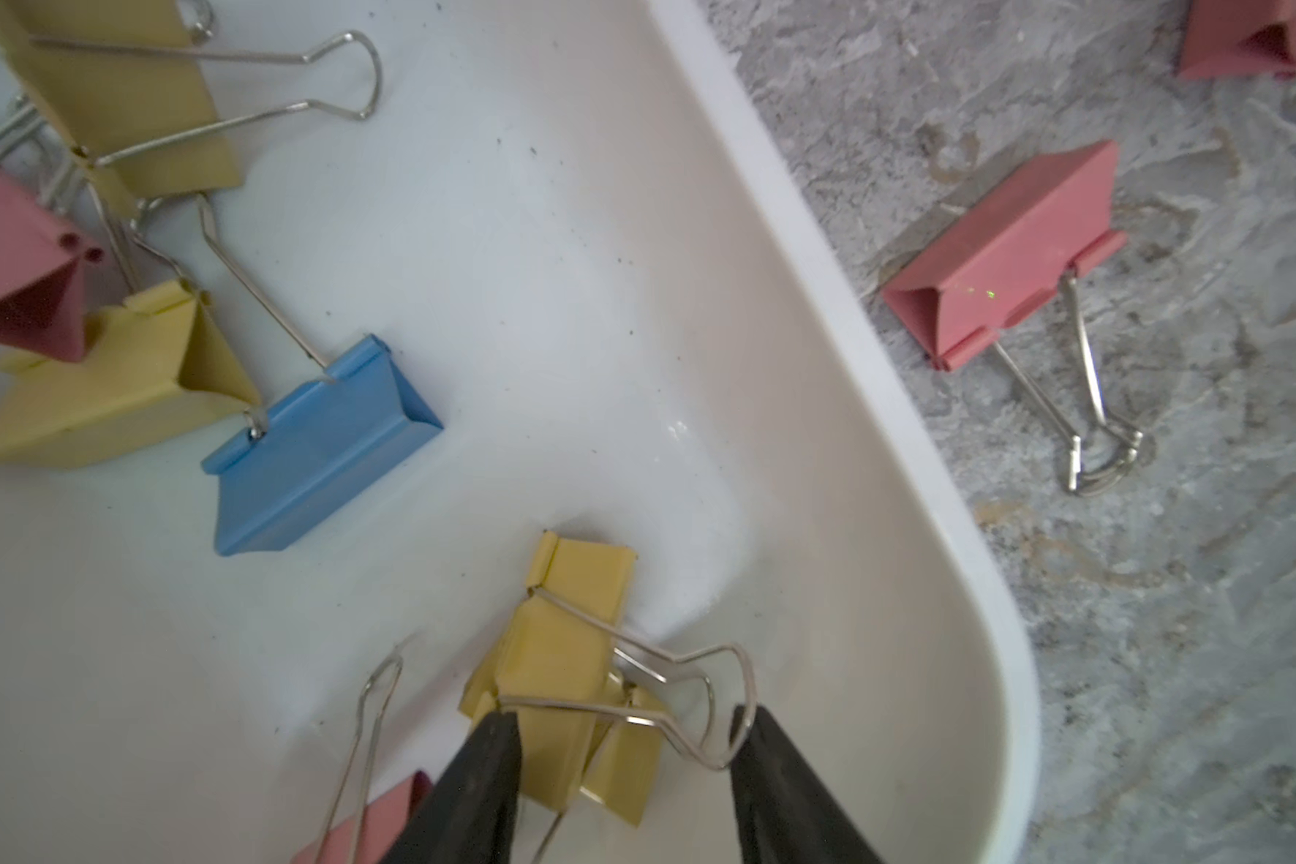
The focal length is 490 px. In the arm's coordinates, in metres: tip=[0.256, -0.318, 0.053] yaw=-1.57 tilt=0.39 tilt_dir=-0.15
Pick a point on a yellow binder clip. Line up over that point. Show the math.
Yellow binder clip: at (581, 606)
Going straight down, the gripper lands at: (617, 645)
Offset right in the image ≈ -0.009 m
Offset up in the image ≈ 0.017 m
Image right, in the arm's axes = (cos(yaw), sin(yaw)) = (cos(-1.57), sin(-1.57)) = (0.001, -1.000)
Image up, in the arm's axes = (-sin(yaw), cos(yaw)) = (1.000, 0.001)
Move = offset right × image right + offset up × image up = -0.009 × (0.001, -1.000) + 0.017 × (1.000, 0.001) = (0.017, 0.009) m
Goal = tip + move = (0.256, -0.318) + (0.017, 0.009) = (0.273, -0.309) m
Length of the move = √(0.017² + 0.009²) = 0.019 m
Lined up before moving (within 0.02 m)? 0.019 < 0.02, so yes
